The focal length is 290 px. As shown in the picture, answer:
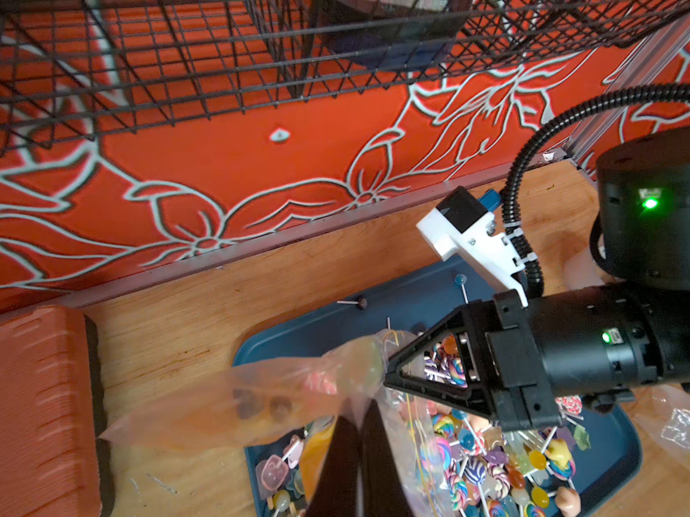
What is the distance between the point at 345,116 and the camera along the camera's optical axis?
0.322m

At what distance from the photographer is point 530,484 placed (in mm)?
283

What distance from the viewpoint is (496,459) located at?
280mm

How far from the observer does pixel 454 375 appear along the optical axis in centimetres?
31.4

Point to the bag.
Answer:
[277,393]

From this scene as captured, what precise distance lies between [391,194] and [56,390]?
43.1 centimetres

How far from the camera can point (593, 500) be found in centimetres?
27.8

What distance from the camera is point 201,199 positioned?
0.334 metres

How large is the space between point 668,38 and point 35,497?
0.865 m

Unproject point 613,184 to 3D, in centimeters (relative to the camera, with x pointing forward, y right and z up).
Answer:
(14.9, 14.5, 3.8)

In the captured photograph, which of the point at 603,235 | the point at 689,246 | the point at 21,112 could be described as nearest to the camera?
the point at 689,246

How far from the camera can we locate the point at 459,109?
38.1 cm

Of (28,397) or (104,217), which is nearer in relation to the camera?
(28,397)

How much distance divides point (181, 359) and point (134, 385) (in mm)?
46

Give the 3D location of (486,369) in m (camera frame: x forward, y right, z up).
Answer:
(0.187, 0.092, -0.067)

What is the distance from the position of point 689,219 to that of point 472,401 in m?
0.149

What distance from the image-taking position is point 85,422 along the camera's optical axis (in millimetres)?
258

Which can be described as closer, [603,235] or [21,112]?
[603,235]
